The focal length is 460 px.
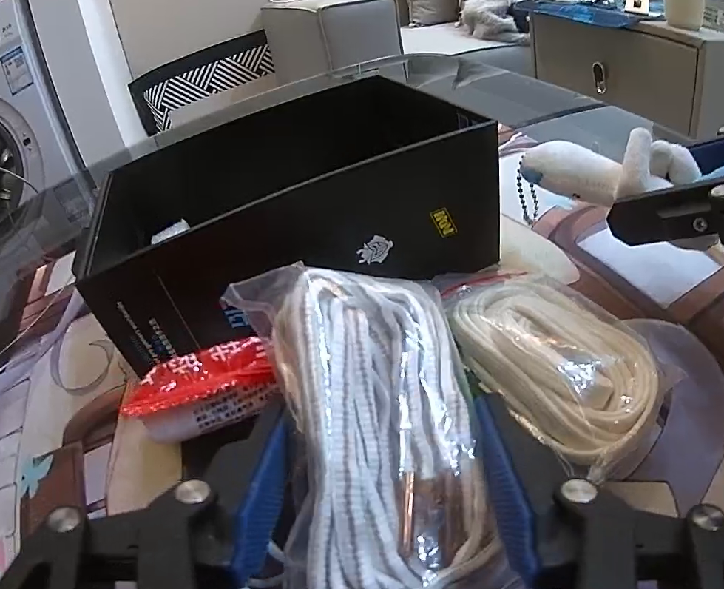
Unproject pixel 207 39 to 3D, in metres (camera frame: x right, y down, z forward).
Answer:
(-0.577, -0.922, 1.403)

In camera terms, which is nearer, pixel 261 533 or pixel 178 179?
pixel 261 533

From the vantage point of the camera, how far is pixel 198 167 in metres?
0.249

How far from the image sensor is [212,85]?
149.6cm

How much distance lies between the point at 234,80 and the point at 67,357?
156.3cm

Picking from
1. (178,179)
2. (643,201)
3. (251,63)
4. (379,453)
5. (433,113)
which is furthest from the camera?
(251,63)

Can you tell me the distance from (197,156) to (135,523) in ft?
0.723

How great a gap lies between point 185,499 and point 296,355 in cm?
4.6

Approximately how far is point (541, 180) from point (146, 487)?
207 millimetres

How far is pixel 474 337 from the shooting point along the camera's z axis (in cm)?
15.3

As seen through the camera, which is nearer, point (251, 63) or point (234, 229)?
point (234, 229)

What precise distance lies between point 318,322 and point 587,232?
0.591 feet

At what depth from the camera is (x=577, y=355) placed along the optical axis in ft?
0.448

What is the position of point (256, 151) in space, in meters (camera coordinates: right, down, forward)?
(-0.064, -0.085, 0.257)

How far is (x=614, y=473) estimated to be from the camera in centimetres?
12.9

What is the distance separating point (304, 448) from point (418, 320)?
1.86 inches

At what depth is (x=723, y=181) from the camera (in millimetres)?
109

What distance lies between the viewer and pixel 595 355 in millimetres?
136

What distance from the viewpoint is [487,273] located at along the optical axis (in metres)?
0.216

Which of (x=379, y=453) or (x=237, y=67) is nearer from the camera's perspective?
(x=379, y=453)

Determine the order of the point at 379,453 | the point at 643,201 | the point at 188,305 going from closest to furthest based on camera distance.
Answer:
the point at 379,453 < the point at 643,201 < the point at 188,305

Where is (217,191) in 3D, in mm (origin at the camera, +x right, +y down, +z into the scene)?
(-88, -62, 261)

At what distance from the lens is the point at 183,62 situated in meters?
1.399
